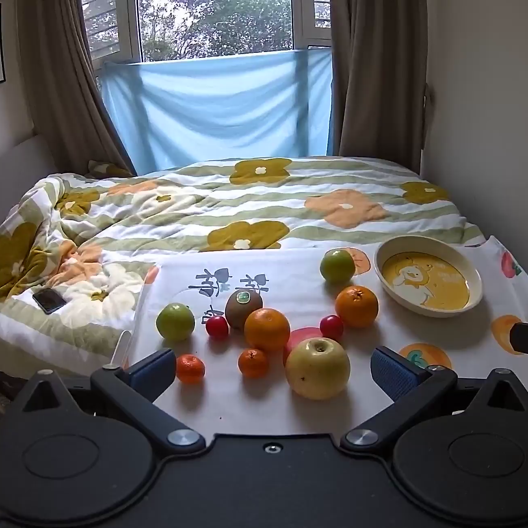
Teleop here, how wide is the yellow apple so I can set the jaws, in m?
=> about 0.073 meters
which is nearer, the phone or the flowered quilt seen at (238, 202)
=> the phone
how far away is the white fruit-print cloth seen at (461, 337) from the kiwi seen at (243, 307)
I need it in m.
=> about 0.326 meters
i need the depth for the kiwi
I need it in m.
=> about 0.408 meters
